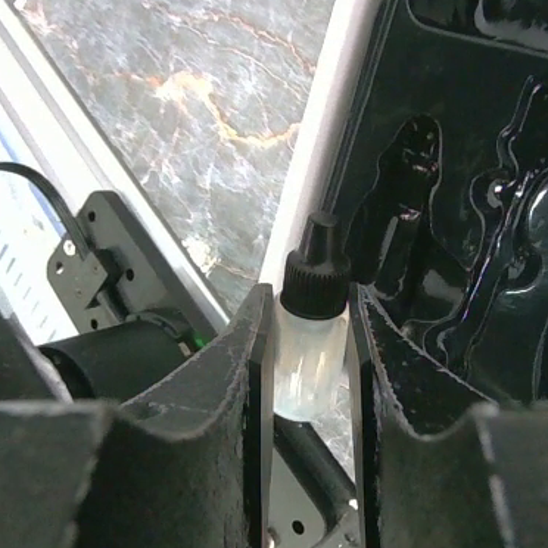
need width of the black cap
1.5 centimetres.
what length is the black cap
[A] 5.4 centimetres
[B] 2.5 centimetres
[B] 2.5 centimetres
